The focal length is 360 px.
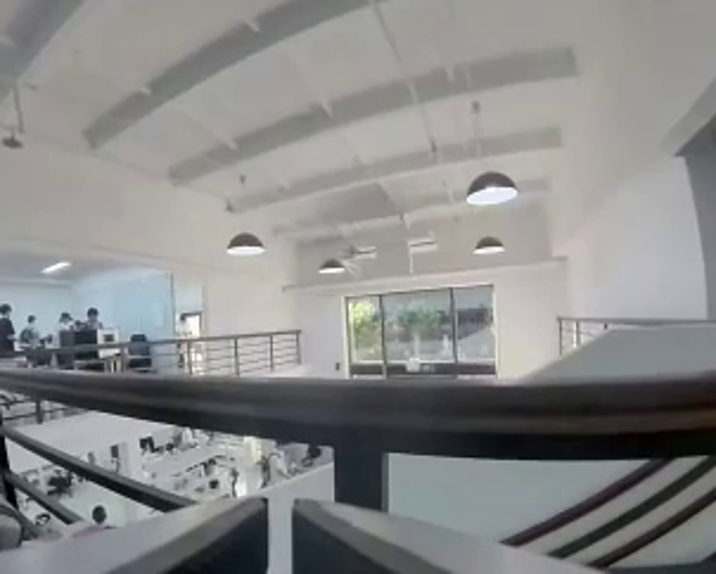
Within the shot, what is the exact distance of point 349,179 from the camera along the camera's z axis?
5400 millimetres

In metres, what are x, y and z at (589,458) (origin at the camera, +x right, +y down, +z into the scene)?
(0.241, 0.165, 0.319)

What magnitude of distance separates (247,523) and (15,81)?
415.7 centimetres

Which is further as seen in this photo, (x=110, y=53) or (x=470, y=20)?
(x=470, y=20)

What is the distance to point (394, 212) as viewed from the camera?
5.989 meters

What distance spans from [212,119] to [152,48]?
4.116 ft

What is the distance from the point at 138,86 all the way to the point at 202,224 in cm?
246.1

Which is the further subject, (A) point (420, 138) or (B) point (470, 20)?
(A) point (420, 138)

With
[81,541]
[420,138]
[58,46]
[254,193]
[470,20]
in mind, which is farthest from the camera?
[254,193]

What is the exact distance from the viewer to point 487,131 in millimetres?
4683

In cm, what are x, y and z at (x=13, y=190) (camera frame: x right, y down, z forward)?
(-377.5, -121.3, 281.1)

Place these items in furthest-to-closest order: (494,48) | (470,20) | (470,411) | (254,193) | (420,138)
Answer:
(254,193), (420,138), (494,48), (470,20), (470,411)

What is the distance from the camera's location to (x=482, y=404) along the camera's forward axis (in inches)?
13.93

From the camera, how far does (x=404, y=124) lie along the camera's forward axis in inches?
177.07

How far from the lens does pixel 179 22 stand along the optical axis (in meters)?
2.519

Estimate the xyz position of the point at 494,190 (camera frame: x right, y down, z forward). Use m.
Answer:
(1.367, -0.953, 3.546)

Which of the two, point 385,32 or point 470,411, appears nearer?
point 470,411

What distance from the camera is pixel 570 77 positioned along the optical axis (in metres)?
3.467

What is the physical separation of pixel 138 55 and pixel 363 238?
4328 mm

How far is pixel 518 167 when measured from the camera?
522.4cm

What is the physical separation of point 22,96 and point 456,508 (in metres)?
5.017

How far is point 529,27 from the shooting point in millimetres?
3055

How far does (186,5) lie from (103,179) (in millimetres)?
2625
